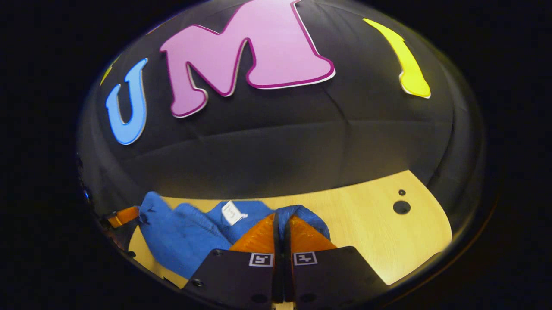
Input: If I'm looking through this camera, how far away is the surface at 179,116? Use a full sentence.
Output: The depth of the surface at 179,116 is 25.8 cm.
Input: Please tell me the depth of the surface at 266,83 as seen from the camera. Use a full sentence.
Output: From the lens, the surface at 266,83 is about 21.6 cm away.
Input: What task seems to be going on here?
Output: The gripper seems to be handling a piece of blue cloth, perhaps to pick it up or fold it.
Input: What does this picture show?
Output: It shows a gripper at a piece of blue fabric on a light wooden surface, with big colourful letters on a black background behind.
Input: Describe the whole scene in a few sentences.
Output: A wide fisheye view shows a gripper with orange and black fingers and square black-and-white markers, reaching over a light wooden surface. A crumpled blue cloth with a small white tag lies there, close to the fingers. Behind it is a dark backdrop with large colourful letters, including a blue U and a pink M.
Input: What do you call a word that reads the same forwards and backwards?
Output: It is called a palindrome.
